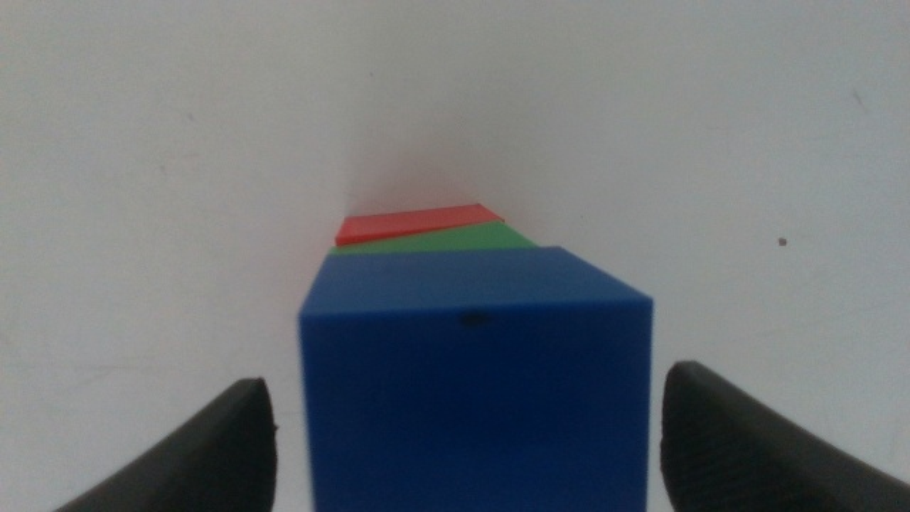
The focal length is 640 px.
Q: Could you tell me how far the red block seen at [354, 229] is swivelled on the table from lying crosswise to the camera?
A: 7°
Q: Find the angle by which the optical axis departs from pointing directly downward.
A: 12°
